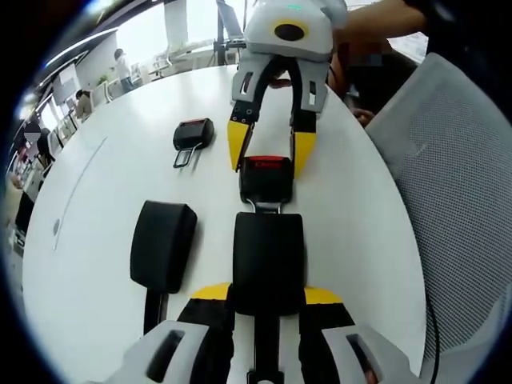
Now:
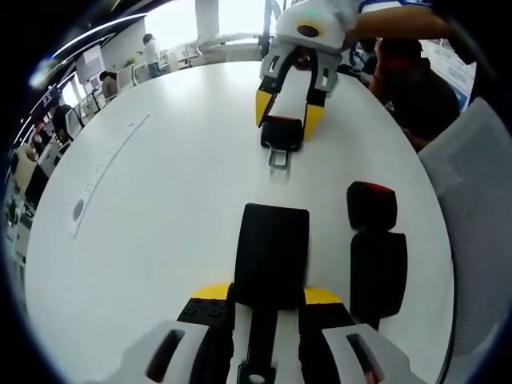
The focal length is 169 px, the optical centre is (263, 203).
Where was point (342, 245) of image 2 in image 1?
[232, 232]
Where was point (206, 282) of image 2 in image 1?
[126, 267]
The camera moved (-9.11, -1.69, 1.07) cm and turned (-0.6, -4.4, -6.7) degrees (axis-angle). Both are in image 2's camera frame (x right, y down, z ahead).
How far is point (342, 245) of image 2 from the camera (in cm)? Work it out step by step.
Match in image 1: (232, 232)
Lens distortion: too large to triangulate
Depth by eye: about 14.1 cm
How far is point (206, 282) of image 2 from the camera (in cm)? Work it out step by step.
Match in image 1: (126, 267)
Lens distortion: too large to triangulate
Depth by eye: about 12.4 cm
